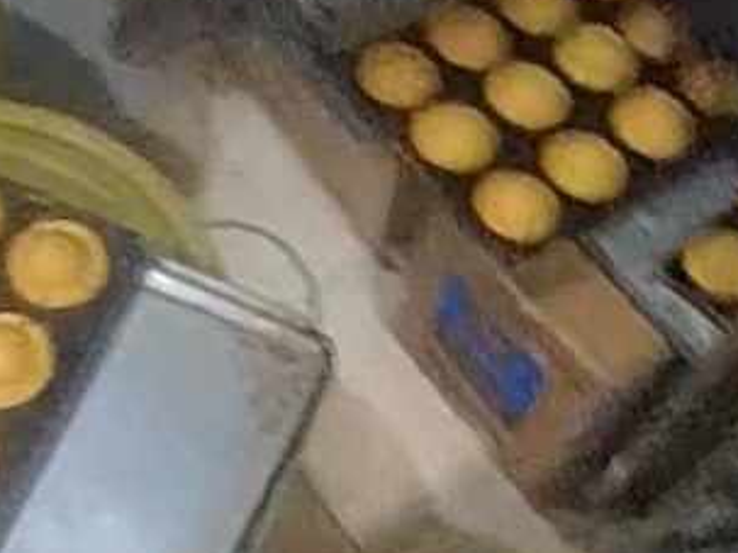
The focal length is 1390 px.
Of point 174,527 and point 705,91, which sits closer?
point 174,527

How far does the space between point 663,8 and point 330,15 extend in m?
0.309

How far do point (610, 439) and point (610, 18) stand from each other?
0.416 meters

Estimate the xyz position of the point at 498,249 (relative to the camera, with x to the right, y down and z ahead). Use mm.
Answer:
(118, -25, 1300)

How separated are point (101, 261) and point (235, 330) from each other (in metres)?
0.105

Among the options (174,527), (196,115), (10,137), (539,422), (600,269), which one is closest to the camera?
(174,527)

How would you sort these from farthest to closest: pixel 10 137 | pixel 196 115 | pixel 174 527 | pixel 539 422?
pixel 196 115 → pixel 539 422 → pixel 10 137 → pixel 174 527

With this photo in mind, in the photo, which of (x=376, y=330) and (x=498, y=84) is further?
(x=376, y=330)

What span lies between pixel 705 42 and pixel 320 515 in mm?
622

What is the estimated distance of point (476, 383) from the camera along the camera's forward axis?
143.6cm

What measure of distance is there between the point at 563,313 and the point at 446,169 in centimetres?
18.0

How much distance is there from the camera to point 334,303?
158.7 centimetres

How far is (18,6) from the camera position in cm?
173.0

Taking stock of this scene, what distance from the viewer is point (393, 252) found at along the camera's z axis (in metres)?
1.622

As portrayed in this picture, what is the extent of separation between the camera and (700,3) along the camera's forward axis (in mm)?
1309

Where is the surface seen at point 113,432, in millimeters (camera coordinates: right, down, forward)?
(-170, 104, 912)

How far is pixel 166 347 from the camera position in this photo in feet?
3.102

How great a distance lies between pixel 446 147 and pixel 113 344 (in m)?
0.462

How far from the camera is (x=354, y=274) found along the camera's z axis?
1667 millimetres

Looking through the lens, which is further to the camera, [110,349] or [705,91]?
[705,91]

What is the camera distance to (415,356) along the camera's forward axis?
145.0 centimetres

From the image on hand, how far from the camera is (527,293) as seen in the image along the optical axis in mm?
1324

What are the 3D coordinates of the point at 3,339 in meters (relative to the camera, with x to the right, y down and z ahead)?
(-0.246, 0.043, 0.919)
